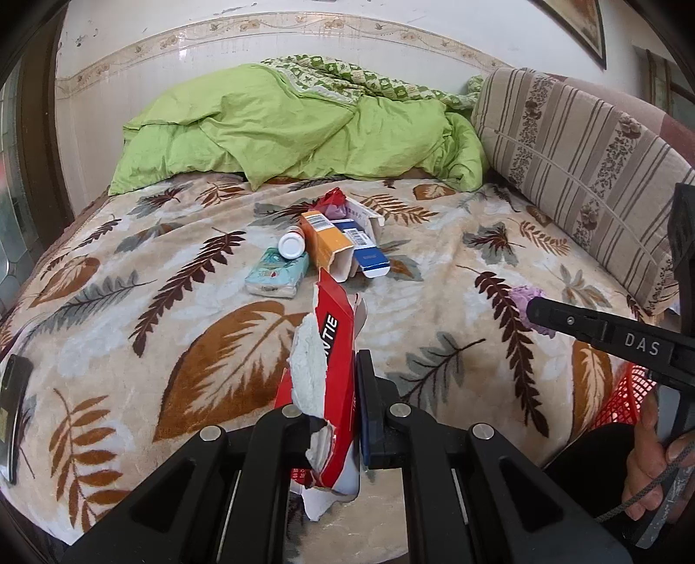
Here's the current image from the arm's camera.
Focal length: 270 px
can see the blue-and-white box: yes
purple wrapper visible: yes
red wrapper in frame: yes
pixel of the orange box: (x=328, y=243)
